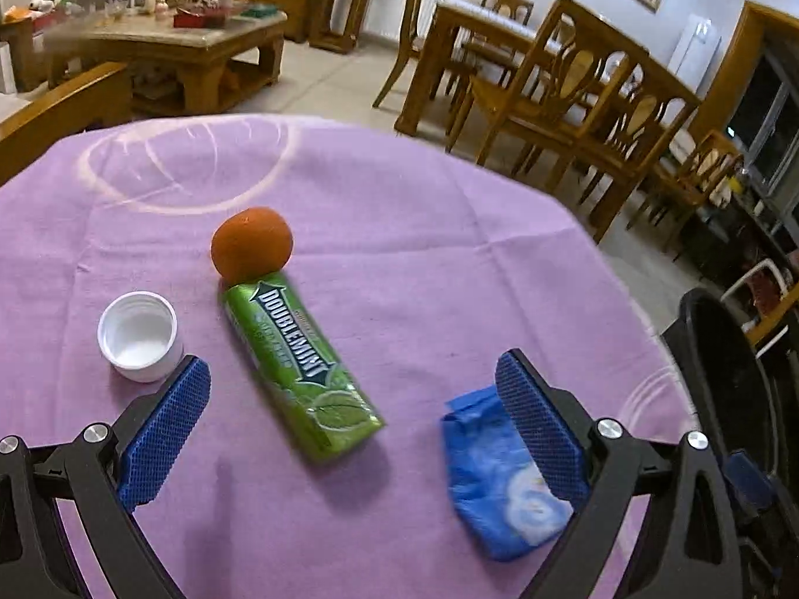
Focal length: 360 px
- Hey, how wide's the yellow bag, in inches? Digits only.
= Not found.
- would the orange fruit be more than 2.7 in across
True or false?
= False.
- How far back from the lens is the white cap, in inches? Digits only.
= 5.4
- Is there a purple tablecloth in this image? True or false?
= True.
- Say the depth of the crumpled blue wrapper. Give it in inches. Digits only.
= 4.9
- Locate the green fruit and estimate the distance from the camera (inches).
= Not in frame.
